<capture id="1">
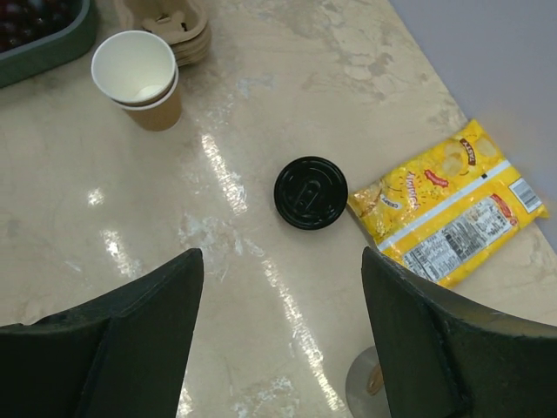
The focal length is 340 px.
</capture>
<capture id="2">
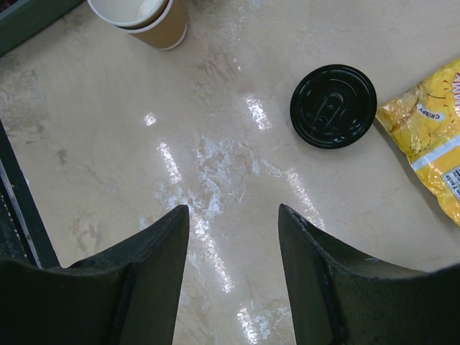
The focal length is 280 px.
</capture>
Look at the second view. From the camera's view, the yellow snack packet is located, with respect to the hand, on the right.
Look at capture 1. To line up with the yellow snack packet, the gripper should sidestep right.
